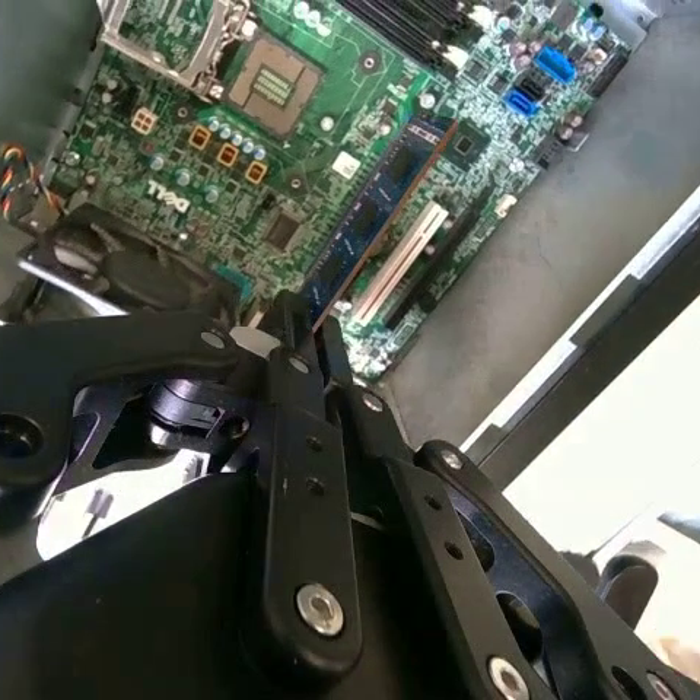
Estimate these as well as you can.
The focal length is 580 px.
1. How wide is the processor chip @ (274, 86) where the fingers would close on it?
3.8 centimeters
